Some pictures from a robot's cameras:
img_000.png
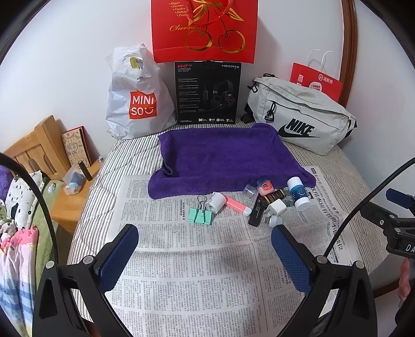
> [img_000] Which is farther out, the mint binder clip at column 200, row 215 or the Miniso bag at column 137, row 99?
The Miniso bag.
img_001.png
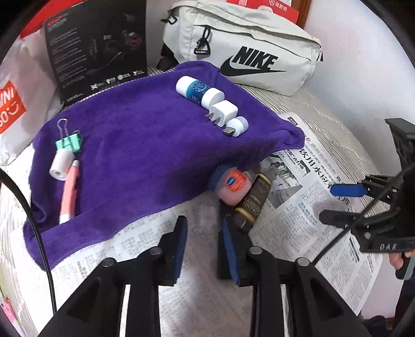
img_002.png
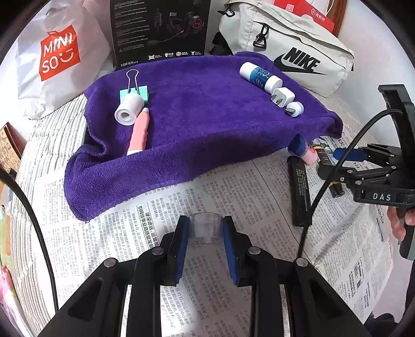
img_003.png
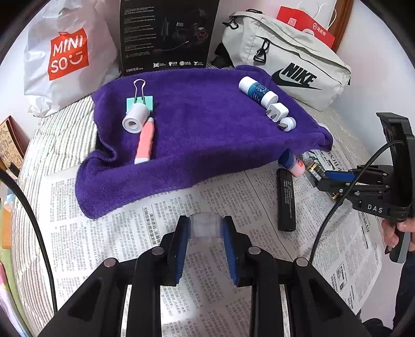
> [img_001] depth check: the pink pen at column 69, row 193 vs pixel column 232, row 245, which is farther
The pink pen at column 69, row 193.
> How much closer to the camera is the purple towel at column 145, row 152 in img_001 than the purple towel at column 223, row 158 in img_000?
0.237 meters.
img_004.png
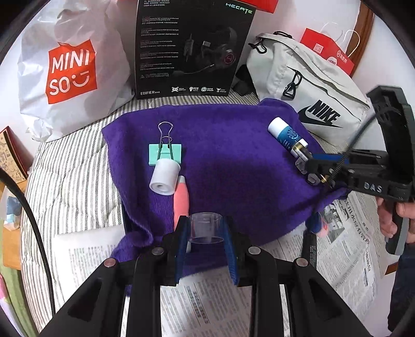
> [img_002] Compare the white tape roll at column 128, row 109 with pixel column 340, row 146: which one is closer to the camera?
The white tape roll at column 128, row 109.
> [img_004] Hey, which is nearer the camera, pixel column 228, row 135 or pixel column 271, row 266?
Pixel column 271, row 266.
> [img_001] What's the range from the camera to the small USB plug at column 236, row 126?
0.190 meters.
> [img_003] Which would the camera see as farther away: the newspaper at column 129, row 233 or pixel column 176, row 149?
Pixel column 176, row 149.
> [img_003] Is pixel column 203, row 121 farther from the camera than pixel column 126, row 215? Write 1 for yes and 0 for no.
1
